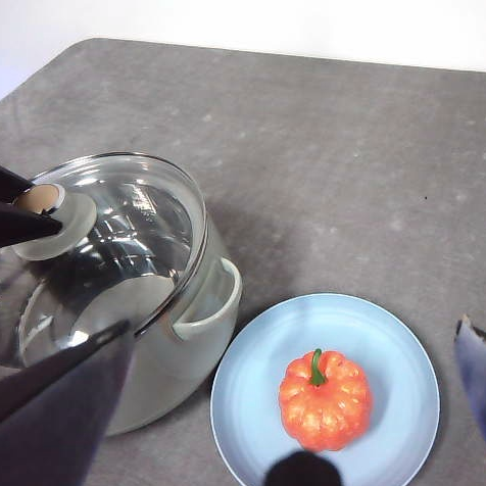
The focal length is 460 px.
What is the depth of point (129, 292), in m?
0.518
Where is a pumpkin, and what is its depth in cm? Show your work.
Location: (324, 400)
Endpoints: (279, 402), (372, 397)
Size in pixels = sqrt((372 - 279)**2 + (402 - 397)**2) = 93 px
Real size ~ 7.5 cm
Depth = focal length * real size / size in pixels = 460 * 7.5 / 93 = 37.1 cm
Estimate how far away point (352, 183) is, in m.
0.596
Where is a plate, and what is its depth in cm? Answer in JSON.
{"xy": [400, 357], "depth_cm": 43.2}
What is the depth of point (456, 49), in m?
0.712
